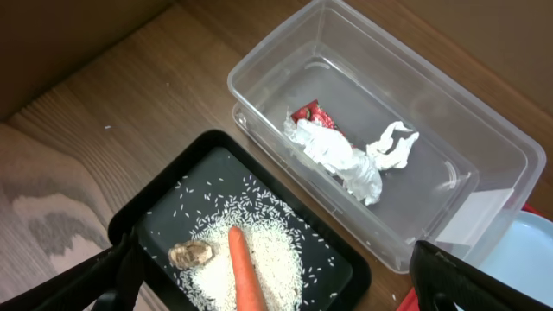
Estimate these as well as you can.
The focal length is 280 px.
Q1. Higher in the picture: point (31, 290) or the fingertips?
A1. The fingertips.

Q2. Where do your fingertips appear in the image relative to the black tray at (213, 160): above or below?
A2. Below.

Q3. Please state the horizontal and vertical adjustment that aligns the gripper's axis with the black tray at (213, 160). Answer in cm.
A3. 8.8 cm to the left / 10.5 cm down.

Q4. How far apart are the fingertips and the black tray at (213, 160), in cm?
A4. 31.0 cm.

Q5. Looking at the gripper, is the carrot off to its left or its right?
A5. Left.

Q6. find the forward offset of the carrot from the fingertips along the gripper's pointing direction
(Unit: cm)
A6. 15.2 cm.

